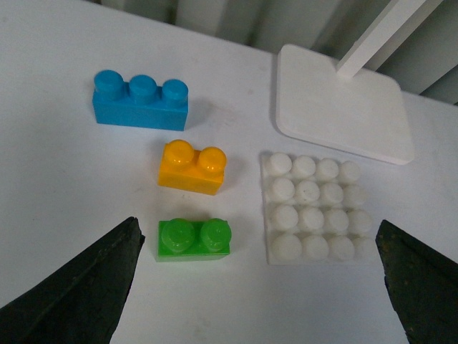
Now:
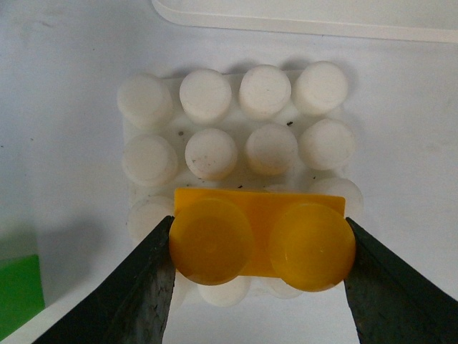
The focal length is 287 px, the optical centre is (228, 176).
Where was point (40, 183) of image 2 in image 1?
[223, 193]
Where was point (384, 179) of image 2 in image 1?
[376, 218]
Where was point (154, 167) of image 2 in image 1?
[288, 191]
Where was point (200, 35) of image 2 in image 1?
[293, 142]
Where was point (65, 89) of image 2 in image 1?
[235, 153]
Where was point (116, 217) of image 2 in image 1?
[258, 216]
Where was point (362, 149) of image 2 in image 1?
[365, 203]
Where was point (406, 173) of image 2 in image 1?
[384, 217]
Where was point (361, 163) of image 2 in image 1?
[365, 209]
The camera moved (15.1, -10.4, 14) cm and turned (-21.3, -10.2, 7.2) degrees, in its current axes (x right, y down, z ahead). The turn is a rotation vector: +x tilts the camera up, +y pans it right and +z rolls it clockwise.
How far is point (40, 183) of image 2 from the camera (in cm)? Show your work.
Match in image 1: (223, 193)
Lens distortion: small
Without the rotation = (223, 193) rotated by (21.3, 10.2, -7.2) degrees = (271, 80)
Shift in x = 271 - 40 = 231 px
Pixels from centre = 271 - 228 = 43 px
Depth = (focal length * move right - pixels from centre * move ahead) / shift = (287 * 15.1 - 43 * 14) / 231 = (4333.7 - 602) / 231 = 3731.7 / 231 = 16.2 cm
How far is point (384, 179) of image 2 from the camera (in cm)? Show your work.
Match in image 1: (376, 218)
Lens distortion: small
Without the rotation = (376, 218) rotated by (21.3, 10.2, -7.2) degrees = (452, 83)
Shift in y = 83 - 179 = -96 px
Pixels from centre = 83 - 176 = -93 px
Depth = (focal length * move down - pixels from centre * move ahead) / shift = (287 * (-10.4) - (-93) * 14) / (-96) = (-2984.8 - (-1302)) / (-96) = -1682.8 / (-96) = 17.5 cm
